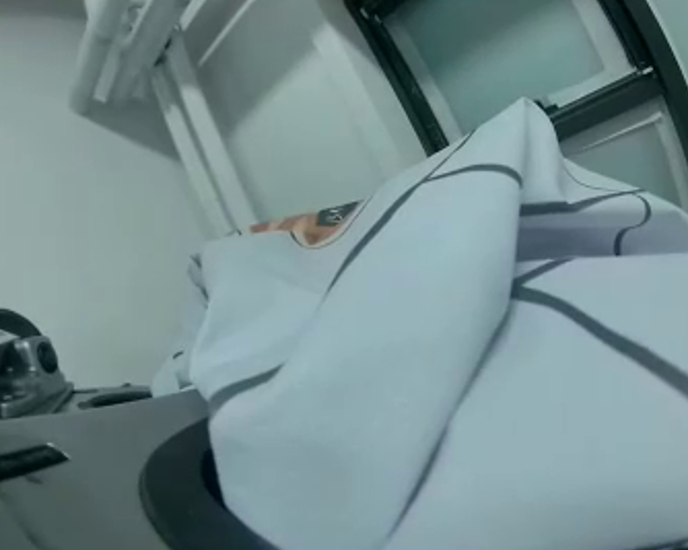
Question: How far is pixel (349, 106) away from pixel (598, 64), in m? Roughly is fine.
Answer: 0.92 metres

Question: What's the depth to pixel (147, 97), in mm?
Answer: 1356 millimetres

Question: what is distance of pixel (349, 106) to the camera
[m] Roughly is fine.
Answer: 0.93 metres

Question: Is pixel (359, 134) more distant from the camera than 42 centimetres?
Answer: yes

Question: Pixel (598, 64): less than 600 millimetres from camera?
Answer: no

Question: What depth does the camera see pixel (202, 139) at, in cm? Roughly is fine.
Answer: 110 centimetres

